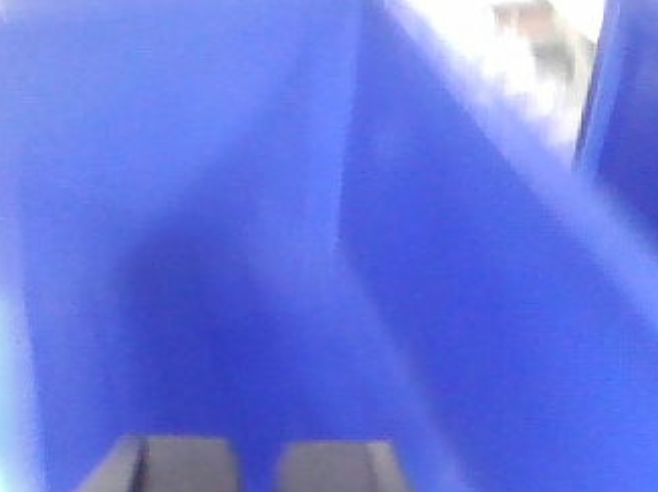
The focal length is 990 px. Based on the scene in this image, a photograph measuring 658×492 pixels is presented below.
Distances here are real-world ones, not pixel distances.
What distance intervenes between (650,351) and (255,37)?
0.906 ft

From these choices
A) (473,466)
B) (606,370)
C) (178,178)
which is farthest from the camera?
(178,178)

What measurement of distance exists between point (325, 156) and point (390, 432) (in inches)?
6.41

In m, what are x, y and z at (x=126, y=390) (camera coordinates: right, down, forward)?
(-0.106, 0.076, 0.511)

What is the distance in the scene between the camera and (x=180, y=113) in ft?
1.732

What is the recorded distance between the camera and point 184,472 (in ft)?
0.360

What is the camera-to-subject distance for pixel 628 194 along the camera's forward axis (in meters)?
0.565

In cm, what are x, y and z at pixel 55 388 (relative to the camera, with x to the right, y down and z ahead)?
(-14.3, 7.5, 50.9)

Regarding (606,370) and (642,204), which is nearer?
(606,370)

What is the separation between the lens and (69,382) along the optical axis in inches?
20.17

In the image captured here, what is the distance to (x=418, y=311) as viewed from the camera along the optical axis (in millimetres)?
502

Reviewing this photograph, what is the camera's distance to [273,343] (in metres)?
0.546

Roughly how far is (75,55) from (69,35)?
1.1cm

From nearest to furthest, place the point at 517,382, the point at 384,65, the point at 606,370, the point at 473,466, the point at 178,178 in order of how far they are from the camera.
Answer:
the point at 606,370, the point at 517,382, the point at 473,466, the point at 384,65, the point at 178,178

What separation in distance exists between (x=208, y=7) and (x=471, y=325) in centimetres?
20.7

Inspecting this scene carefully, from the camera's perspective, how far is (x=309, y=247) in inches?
23.58

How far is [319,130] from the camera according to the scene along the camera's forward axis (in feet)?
1.832

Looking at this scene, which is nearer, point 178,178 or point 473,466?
point 473,466

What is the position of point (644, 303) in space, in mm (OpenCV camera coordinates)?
(101, 19, 334)

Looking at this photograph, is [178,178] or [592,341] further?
[178,178]

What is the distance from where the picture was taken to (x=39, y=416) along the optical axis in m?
0.492

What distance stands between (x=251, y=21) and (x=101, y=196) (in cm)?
12.5

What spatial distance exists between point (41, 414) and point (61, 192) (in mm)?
121
